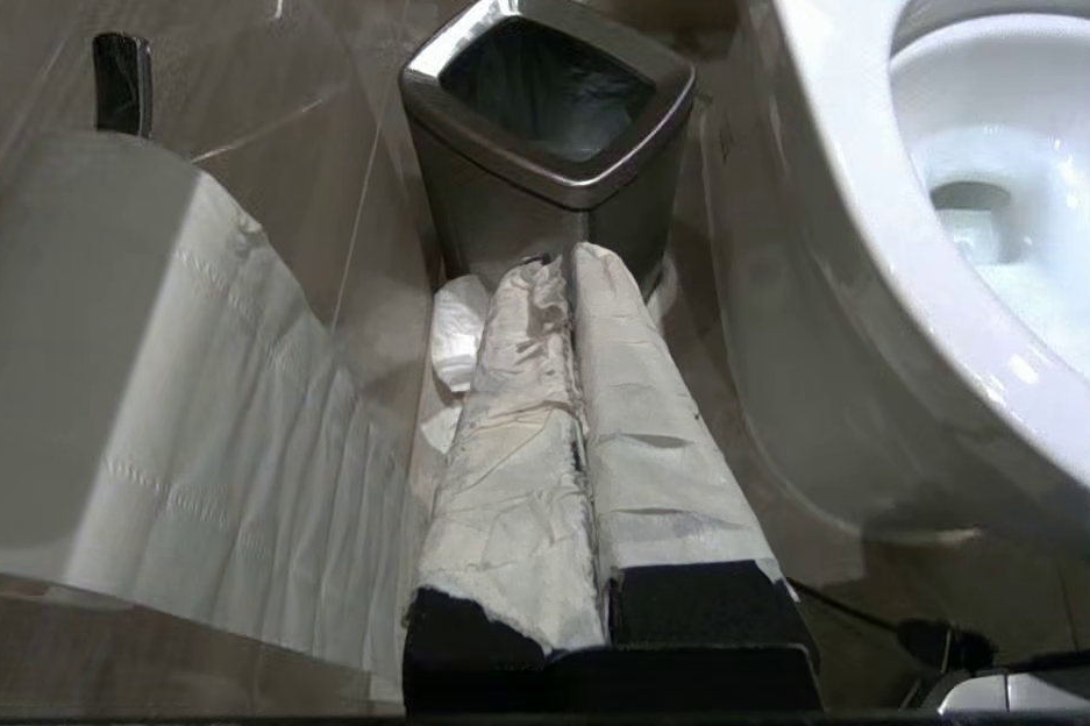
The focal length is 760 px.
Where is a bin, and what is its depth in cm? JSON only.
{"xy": [548, 108], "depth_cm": 73.8}
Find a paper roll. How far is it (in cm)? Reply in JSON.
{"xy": [35, 354], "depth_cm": 16.6}
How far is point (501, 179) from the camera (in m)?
0.617
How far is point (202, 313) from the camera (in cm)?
19.3
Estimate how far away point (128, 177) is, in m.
0.186
